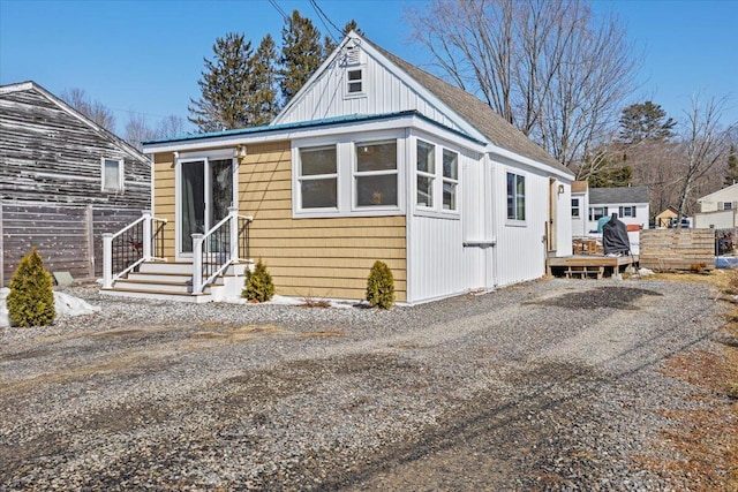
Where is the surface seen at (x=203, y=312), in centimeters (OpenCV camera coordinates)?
(-255, 103, 893)

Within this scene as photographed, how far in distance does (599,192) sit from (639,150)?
15.4ft

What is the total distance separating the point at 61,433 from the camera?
353 centimetres

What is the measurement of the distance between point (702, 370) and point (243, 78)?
101ft

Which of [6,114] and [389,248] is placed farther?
[6,114]

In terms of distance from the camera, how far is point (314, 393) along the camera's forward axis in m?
4.39

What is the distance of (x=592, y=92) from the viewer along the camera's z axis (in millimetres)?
28297

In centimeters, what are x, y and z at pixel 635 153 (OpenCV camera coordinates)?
(1771, -612, 3850)

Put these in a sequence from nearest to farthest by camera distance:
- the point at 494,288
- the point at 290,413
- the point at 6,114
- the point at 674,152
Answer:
the point at 290,413, the point at 494,288, the point at 6,114, the point at 674,152

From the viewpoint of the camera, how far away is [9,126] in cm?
1475

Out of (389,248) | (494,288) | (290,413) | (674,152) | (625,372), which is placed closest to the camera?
(290,413)

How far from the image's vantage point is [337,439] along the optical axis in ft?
11.3

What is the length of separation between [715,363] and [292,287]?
6.78 m

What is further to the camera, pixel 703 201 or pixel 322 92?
pixel 703 201

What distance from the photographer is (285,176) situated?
1045 centimetres

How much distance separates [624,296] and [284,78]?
88.2ft

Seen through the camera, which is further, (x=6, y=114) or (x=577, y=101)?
(x=577, y=101)

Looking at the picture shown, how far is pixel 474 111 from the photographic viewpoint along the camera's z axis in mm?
14336

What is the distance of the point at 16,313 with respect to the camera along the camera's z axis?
7855 millimetres

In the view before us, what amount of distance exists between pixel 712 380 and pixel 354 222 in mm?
5960

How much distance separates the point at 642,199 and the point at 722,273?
2810cm

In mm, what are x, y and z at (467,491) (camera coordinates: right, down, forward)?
(476, 1186, 2803)

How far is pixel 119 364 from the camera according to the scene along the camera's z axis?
5.46m
